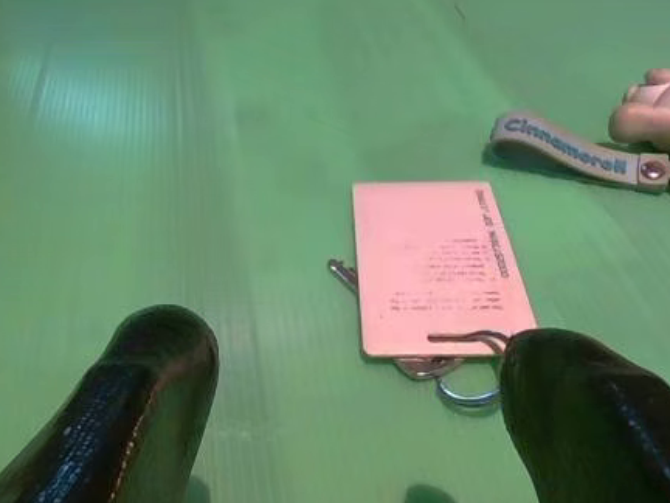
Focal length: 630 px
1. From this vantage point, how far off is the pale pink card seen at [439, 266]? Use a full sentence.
The estimated depth of the pale pink card seen at [439, 266] from the camera is 19.9 centimetres.
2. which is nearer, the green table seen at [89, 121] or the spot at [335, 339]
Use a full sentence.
Measured from the camera, the closer of the green table seen at [89, 121] and the spot at [335, 339] is the spot at [335, 339].
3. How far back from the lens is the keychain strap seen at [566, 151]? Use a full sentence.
The camera sees the keychain strap seen at [566, 151] at a depth of 23.6 centimetres.
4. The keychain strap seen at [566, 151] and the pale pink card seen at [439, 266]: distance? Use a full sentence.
distance from the keychain strap seen at [566, 151] to the pale pink card seen at [439, 266] is roughly 7.6 centimetres
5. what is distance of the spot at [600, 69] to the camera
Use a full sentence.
The distance from the camera to the spot at [600, 69] comes out to 30.3 centimetres.
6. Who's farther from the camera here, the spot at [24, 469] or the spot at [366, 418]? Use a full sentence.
Of the spot at [24, 469] and the spot at [366, 418], the camera is farther from the spot at [366, 418].
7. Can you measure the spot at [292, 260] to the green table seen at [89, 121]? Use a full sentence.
Measured point to point, the spot at [292, 260] and the green table seen at [89, 121] are 12.0 centimetres apart.
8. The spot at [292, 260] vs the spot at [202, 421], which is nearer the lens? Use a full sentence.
Measured from the camera, the closer of the spot at [292, 260] and the spot at [202, 421] is the spot at [202, 421].
